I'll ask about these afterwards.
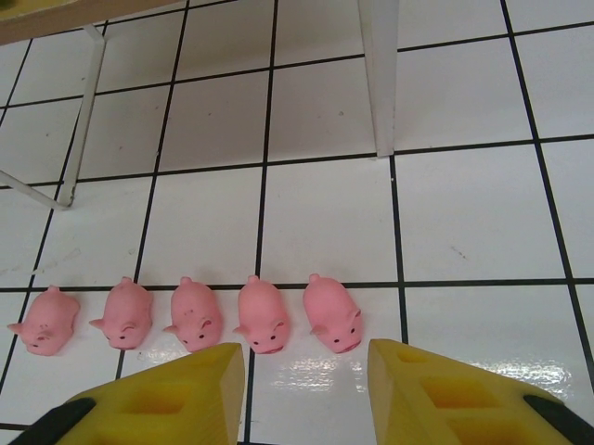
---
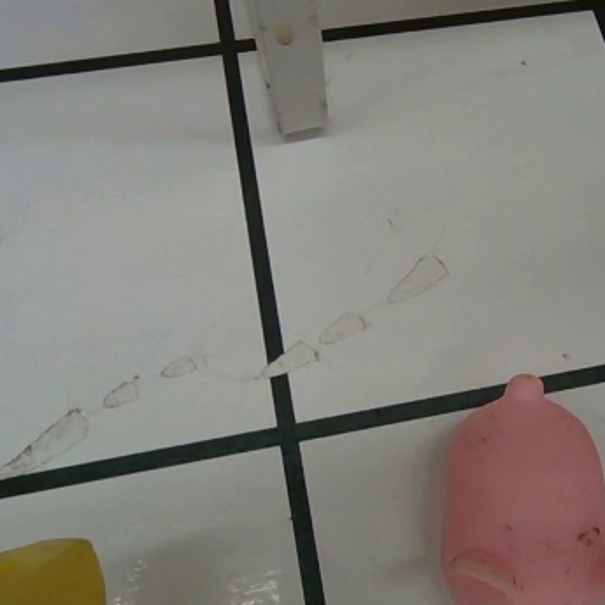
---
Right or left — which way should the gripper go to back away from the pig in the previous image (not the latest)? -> Right
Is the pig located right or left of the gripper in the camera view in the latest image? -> Right
